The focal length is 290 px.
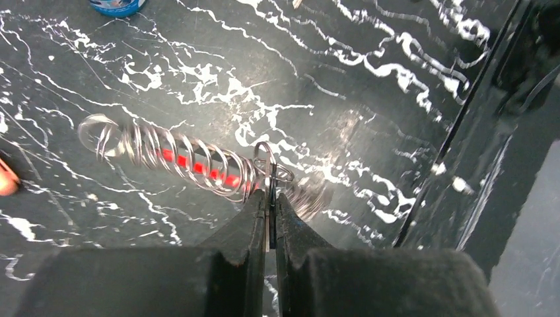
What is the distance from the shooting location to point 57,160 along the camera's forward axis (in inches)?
11.01

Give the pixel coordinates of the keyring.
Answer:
(198, 165)

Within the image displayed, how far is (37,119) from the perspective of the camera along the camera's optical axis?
10.99 inches

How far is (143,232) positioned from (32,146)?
0.137m

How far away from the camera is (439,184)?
33.4 centimetres

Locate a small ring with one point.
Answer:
(280, 172)

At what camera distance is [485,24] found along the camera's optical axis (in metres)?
0.350

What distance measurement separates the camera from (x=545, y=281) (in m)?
0.343

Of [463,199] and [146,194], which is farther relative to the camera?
[463,199]

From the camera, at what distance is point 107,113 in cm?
28.8

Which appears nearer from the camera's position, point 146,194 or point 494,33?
point 146,194

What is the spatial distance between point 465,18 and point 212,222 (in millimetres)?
386

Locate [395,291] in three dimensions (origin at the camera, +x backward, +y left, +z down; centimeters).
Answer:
(-3.0, -1.3, 1.4)

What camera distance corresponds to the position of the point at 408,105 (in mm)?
331

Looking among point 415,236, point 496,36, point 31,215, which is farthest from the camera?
point 496,36

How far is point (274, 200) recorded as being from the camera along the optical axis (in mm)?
129

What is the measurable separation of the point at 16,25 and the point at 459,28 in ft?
1.598

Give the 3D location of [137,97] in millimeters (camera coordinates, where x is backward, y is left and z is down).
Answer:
(-292, 142, -66)

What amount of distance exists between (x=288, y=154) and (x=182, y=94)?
12.8 cm
